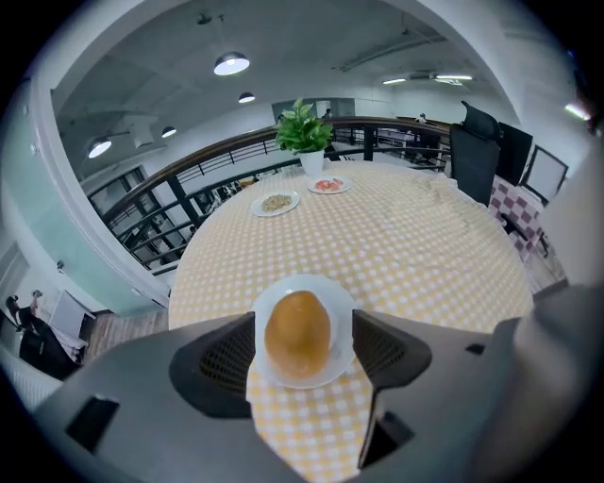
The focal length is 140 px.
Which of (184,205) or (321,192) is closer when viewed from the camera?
(321,192)

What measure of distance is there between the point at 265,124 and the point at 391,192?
21.153ft

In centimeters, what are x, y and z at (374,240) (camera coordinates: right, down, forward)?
(14.7, -0.5, 27.0)

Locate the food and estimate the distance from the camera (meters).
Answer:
(297, 335), 0.122 meters

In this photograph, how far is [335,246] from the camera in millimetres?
274

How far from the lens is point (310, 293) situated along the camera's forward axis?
0.160 meters

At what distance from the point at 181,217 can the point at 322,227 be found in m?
7.000

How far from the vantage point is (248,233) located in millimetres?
344

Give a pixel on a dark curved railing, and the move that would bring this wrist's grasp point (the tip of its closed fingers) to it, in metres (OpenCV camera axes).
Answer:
(190, 196), offset (-0.752, -0.361, 0.672)

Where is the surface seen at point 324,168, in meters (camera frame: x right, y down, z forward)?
(0.106, -0.351, 0.621)

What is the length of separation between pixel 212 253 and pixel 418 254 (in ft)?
1.464

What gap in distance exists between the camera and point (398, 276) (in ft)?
0.668

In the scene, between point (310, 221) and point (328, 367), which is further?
point (310, 221)

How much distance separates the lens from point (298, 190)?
482 millimetres

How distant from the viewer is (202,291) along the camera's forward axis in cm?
23.7

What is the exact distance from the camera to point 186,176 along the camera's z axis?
4898 millimetres

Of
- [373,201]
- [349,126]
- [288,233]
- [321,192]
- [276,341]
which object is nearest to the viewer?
[276,341]

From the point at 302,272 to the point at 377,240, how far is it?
6.52 inches

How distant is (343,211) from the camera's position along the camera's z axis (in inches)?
13.88

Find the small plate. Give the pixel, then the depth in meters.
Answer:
(304, 284), 0.217 meters
